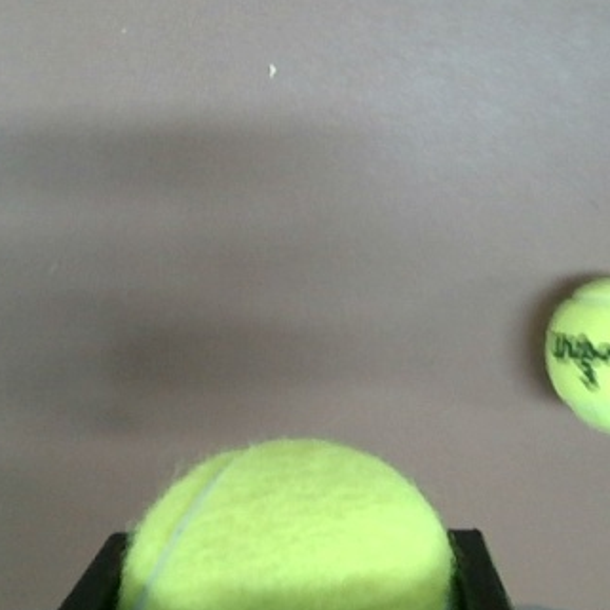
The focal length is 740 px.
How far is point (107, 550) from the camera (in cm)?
14.4
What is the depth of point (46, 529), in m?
0.368
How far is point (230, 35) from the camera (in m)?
0.317
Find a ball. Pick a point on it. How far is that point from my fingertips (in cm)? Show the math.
Where the fingertips would meet: pixel (296, 559), depth ≈ 16.4 cm
Ball: pixel (284, 591), depth ≈ 11.0 cm
Forward = object depth − fingertip depth = 11.0 − 16.4 = -5.4 cm
Right of the fingertips ≈ 0.2 cm
Down from the fingertips ≈ -1.5 cm
Straight-line distance = √(forward² + right² + down²) = √((-5.4)² + 0.2² + (-1.5)²) = 5.6 cm
